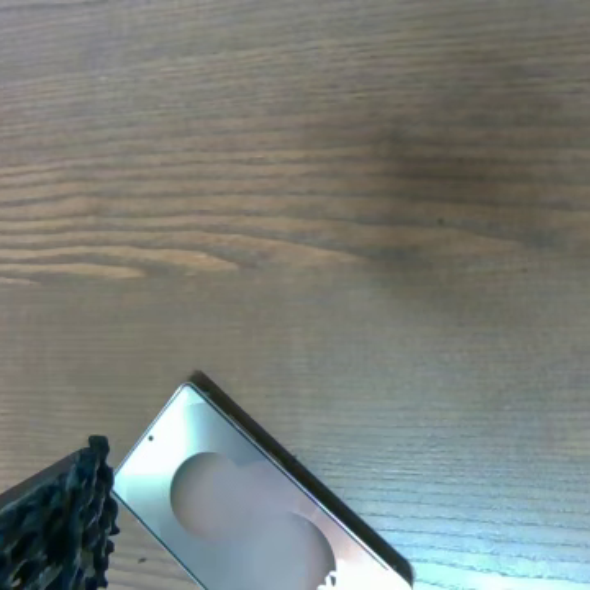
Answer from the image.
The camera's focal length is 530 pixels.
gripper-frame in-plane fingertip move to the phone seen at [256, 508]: Left: 0.062 metres, down: 0.152 metres.
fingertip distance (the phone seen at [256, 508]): 0.210 metres.
